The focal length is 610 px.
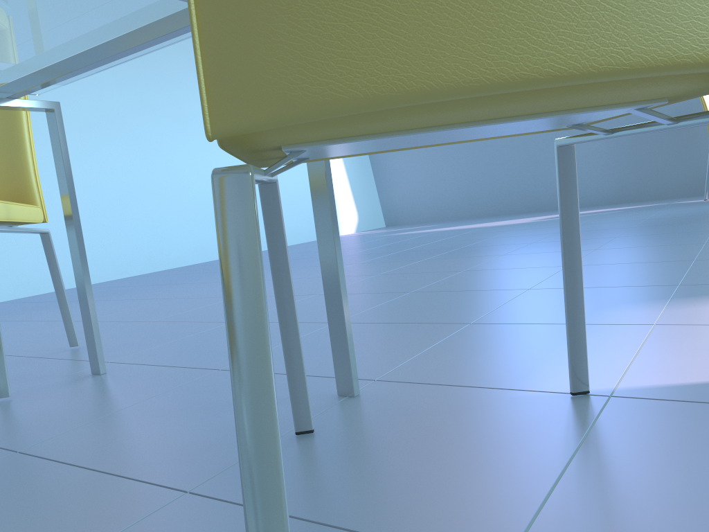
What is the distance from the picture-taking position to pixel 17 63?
101 centimetres

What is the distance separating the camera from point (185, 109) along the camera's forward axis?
425 cm

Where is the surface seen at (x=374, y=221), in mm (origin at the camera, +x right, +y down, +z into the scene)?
(191, -433, 5958)

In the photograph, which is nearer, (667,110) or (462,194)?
(667,110)

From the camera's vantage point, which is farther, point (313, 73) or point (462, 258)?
point (462, 258)

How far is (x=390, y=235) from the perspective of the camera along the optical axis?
4.58 m

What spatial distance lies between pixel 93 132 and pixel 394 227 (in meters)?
2.88

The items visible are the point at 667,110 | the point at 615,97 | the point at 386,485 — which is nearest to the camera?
the point at 615,97

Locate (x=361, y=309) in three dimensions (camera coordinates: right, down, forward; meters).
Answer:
(0.02, 0.12, 1.63)

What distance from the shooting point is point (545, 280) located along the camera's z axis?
171 centimetres

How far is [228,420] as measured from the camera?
34.4 inches

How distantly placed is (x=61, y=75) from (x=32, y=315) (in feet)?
5.59

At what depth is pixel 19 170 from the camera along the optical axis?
1480 mm

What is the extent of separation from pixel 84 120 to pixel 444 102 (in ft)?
12.3

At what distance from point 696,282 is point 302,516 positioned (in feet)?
3.98

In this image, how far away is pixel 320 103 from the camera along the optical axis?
33cm

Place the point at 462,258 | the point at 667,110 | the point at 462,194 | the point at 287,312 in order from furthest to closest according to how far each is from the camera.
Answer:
the point at 462,194, the point at 667,110, the point at 462,258, the point at 287,312

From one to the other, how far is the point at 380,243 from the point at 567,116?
11.4 feet

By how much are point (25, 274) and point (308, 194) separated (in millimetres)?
2424

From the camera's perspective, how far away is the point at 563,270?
77 centimetres

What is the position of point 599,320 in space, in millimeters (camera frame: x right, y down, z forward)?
(472, 105, 1182)

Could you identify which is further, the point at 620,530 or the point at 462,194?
the point at 462,194

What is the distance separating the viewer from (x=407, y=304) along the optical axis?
5.32 feet
